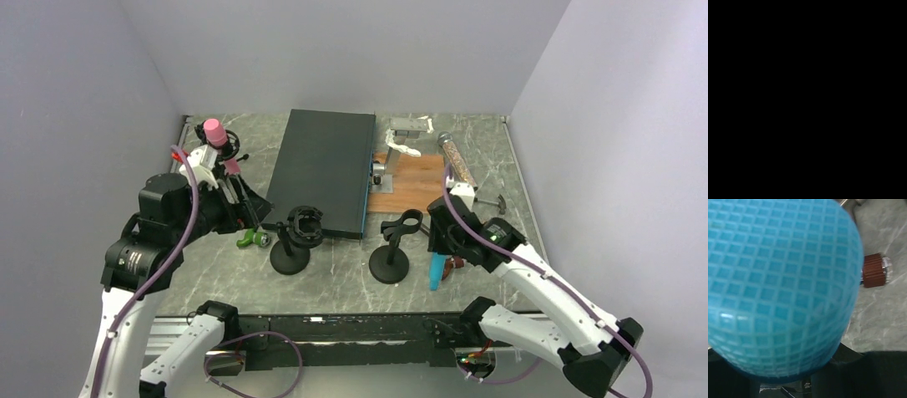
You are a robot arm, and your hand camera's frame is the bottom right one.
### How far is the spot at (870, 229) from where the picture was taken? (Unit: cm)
It's about 21.5 centimeters away.

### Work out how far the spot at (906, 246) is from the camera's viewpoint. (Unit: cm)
Its depth is about 22.3 centimeters.

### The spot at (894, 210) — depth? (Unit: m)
Looks like 0.208 meters.

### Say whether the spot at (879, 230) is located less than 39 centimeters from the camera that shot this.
Yep

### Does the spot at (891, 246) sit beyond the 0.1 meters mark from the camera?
Yep

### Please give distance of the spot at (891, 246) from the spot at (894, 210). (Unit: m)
0.040 meters or so.

